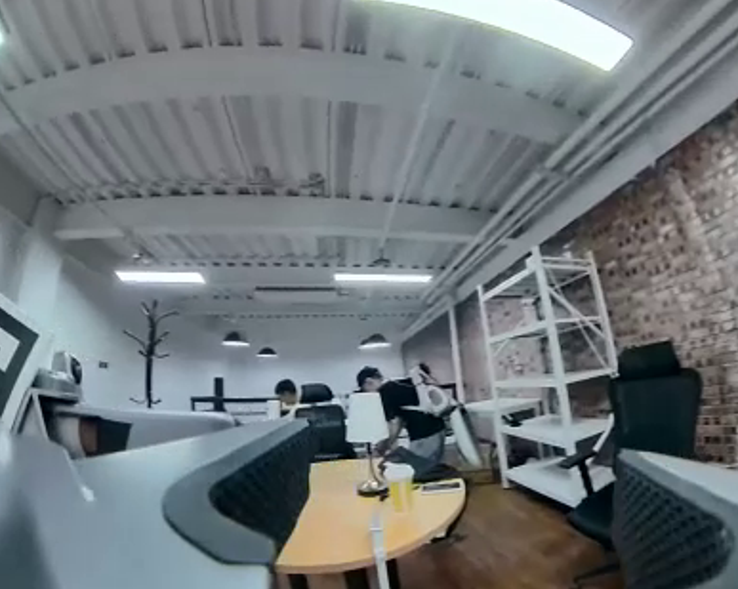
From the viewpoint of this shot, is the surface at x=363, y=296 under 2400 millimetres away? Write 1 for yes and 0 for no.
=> 0
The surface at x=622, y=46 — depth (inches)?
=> I'd say 24.9 inches.
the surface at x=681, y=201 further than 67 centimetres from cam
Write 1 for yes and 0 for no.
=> 1
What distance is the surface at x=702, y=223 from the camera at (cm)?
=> Close to 87.9 centimetres.
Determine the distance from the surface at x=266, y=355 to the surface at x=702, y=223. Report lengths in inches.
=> Around 239.8 inches, point to point.
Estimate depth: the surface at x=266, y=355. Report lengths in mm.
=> I'd estimate 5430 millimetres.
